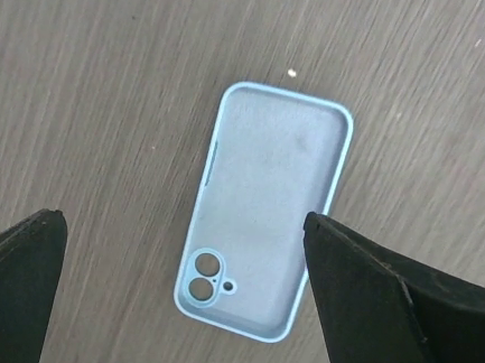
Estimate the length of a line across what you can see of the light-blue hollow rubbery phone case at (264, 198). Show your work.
True span ≈ 15.2 cm
Edge pixels: (230, 329), (293, 92)
Span in pixels = sqrt((293 - 230)^2 + (329 - 92)^2) = 245 px
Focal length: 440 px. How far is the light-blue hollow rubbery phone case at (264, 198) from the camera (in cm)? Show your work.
Distance from the camera = focal length * true span / span in pixels = 440 * 15.2 / 245 = 27.3 cm
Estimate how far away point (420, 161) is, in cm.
24.4
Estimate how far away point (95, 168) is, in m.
0.290
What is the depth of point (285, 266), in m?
0.270
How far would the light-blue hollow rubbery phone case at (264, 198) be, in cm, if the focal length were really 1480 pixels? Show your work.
Distance from the camera = focal length * true span / span in pixels = 1480 * 15.2 / 245 = 91.8 cm
